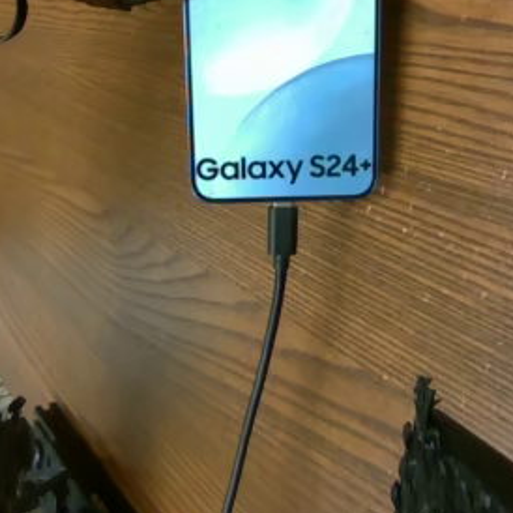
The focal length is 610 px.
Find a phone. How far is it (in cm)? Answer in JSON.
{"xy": [281, 19], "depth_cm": 22.9}
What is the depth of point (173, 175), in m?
0.387
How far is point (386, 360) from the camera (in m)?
0.260
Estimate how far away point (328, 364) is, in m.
0.287
